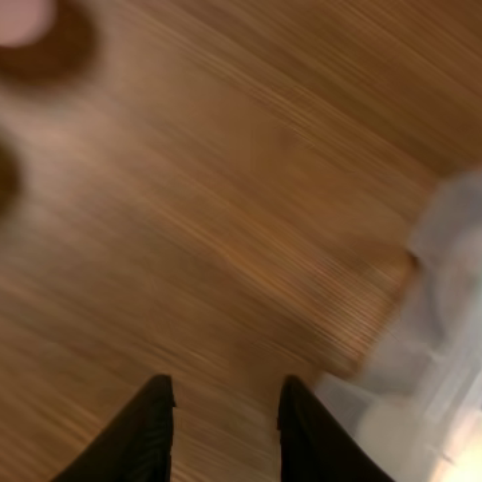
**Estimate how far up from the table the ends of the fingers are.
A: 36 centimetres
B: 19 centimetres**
B

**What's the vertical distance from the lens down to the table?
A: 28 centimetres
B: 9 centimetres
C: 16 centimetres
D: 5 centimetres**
A

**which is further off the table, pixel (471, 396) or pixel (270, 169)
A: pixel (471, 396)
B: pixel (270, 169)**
A

